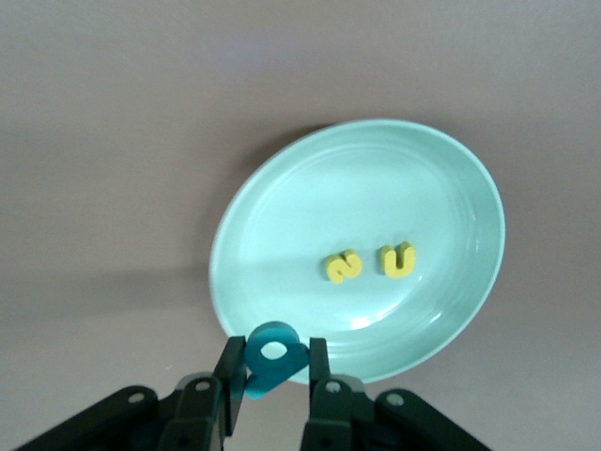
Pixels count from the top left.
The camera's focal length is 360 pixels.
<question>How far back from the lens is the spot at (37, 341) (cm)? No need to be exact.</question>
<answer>25</answer>
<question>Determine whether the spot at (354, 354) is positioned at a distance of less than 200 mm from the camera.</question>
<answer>No</answer>
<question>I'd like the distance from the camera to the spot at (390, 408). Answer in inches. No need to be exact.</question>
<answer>4</answer>
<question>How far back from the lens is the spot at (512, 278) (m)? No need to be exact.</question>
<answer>0.29</answer>
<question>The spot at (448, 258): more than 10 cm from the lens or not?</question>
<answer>Yes</answer>
